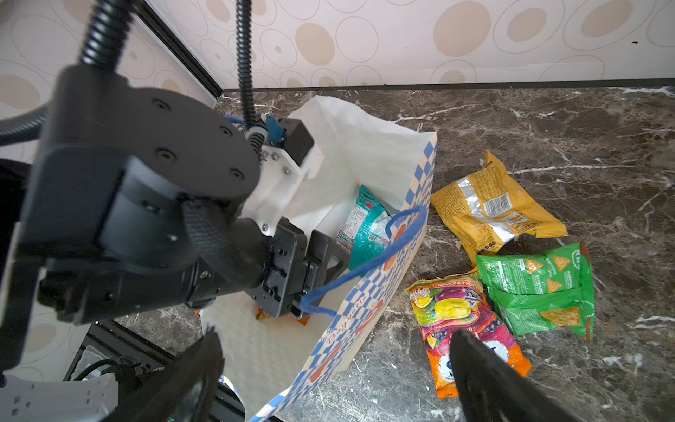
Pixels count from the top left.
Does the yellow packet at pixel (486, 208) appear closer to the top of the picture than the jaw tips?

Yes.

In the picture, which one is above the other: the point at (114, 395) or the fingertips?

The fingertips.

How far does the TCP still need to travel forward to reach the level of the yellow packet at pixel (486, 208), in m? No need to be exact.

0.29

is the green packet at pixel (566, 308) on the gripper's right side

Yes.

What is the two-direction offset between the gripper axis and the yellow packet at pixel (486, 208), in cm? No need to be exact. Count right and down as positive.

+25, +9

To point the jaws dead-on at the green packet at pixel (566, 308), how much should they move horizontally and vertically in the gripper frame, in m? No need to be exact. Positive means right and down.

+0.32, +0.17

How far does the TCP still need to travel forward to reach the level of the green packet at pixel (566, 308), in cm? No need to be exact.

17

